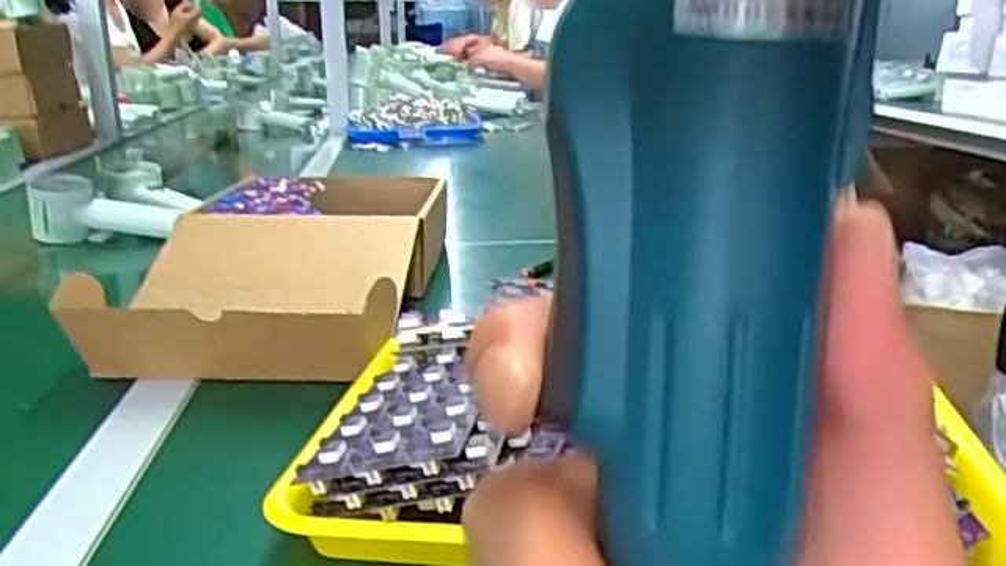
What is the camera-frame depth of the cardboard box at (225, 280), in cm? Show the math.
Opposite edges: (62, 280), (430, 280)
True size parallel to the image plane ~ 31.1 cm
Apparent size = 430 - 62 = 368 px
Focal length ~ 890 px
Distance from the camera = focal length * true size / apparent size = 890 * 31.1 / 368 = 75.2 cm
